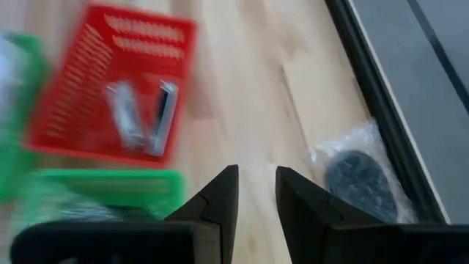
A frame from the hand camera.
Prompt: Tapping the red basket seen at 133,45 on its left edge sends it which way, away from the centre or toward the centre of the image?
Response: toward the centre

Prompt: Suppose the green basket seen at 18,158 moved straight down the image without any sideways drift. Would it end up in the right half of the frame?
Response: no

